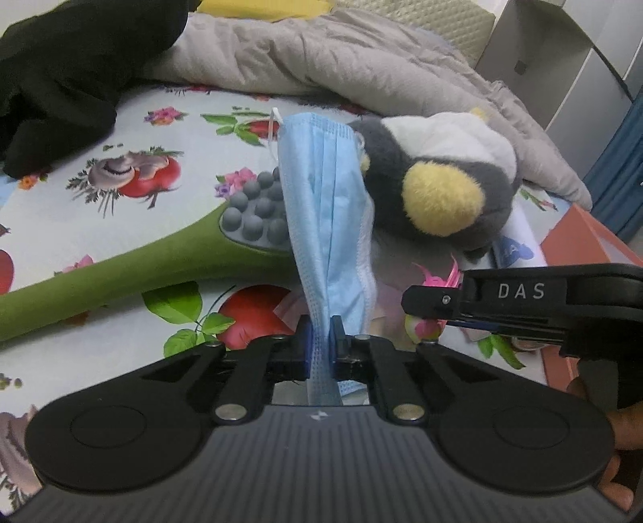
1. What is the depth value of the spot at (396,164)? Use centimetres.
24.3 centimetres
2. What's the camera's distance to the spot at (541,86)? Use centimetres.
137.3 centimetres
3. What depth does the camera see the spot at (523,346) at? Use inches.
9.6 inches
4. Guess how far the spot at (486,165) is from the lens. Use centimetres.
22.3 centimetres
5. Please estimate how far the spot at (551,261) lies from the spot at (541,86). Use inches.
77.8 inches
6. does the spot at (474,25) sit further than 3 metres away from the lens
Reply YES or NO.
NO
